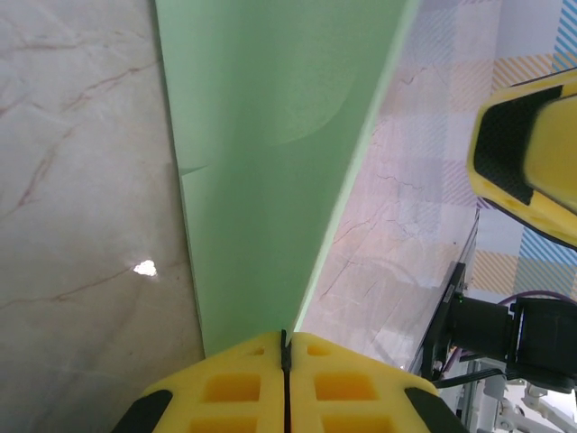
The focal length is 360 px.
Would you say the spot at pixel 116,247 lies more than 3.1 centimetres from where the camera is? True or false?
true
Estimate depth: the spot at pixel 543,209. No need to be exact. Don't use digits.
nine centimetres
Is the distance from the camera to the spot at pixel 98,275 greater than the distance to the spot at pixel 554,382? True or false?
false
